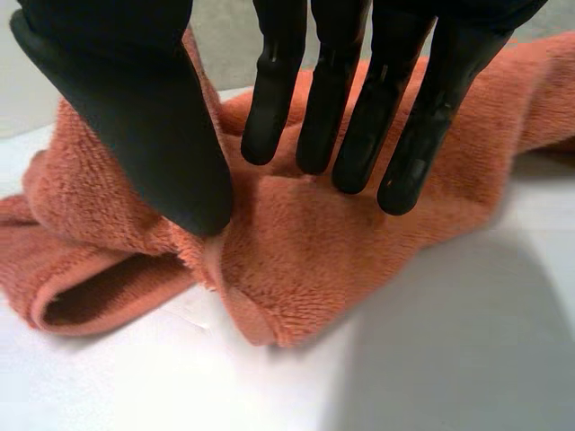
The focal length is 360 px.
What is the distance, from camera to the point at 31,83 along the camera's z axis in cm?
76.9

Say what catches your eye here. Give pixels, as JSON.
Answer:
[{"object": "towel", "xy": [296, 252]}]

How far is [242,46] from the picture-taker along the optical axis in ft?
2.292

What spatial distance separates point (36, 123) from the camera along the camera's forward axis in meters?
0.776

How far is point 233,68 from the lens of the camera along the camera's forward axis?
0.728 metres

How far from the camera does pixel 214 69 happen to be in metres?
0.742
